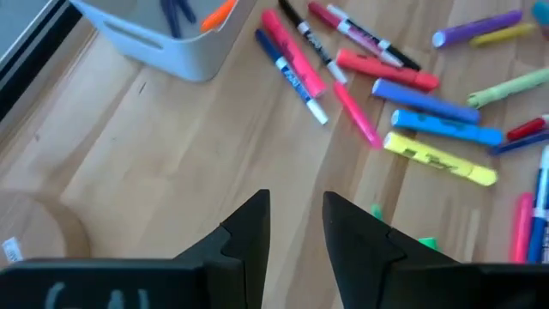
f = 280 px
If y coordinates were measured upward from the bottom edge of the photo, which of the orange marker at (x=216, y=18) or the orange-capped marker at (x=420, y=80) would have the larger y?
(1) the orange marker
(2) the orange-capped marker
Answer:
(1)
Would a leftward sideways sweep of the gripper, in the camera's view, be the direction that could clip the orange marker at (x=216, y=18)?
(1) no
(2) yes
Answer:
(2)
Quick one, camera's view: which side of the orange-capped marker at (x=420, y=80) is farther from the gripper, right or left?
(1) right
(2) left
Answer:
(1)
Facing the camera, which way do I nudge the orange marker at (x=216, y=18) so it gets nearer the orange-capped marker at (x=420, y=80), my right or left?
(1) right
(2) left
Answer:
(2)
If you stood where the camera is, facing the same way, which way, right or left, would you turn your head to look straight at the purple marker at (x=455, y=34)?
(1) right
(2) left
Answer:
(1)
